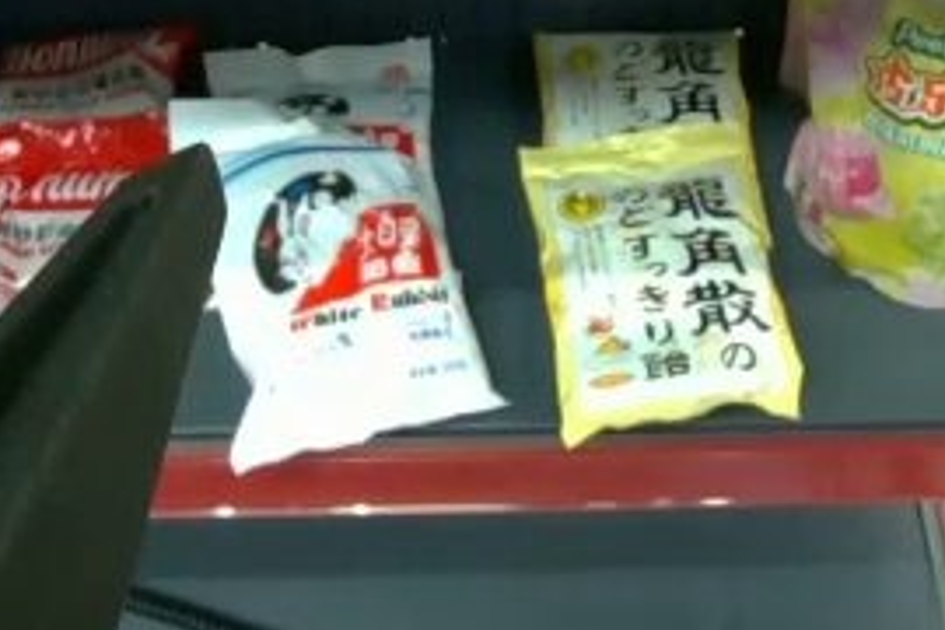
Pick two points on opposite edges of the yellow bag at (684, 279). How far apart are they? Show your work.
Actual size ≈ 12.0 cm
Edge pixels: (548, 300), (767, 267)
Apparent size = √((767 − 548)² + (300 − 267)²) = 221 px
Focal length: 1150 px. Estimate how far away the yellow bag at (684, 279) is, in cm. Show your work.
Depth = focal length × actual size / apparent size = 1150 × 12.0 / 221 = 62.4 cm
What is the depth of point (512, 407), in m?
0.59
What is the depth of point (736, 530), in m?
0.95
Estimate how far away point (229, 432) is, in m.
0.57
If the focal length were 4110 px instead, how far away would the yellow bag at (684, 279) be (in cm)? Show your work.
Depth = focal length × actual size / apparent size = 4110 × 12.0 / 221 = 223.2 cm
